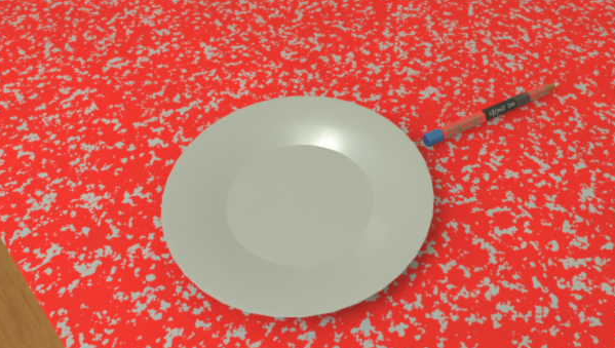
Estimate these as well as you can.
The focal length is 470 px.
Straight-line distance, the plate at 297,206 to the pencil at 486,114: 164 mm.
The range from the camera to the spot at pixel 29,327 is 929 mm.
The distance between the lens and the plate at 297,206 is 322 mm.
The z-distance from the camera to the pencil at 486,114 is 357 mm.
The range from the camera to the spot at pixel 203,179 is 332 mm.
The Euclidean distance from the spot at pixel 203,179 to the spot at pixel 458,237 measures 176 mm.
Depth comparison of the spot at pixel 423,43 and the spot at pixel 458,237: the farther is the spot at pixel 423,43.
